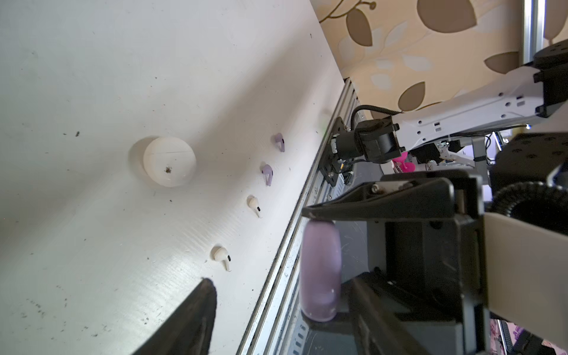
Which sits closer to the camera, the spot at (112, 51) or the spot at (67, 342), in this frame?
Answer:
Of the spot at (112, 51) and the spot at (67, 342), the one in front from the camera's view is the spot at (67, 342).
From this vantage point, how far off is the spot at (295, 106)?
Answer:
Measured from the camera, the spot at (295, 106) is 16.1 inches away.
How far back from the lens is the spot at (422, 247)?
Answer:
Relative to the camera, the spot at (422, 247) sits at a depth of 4.9 inches.
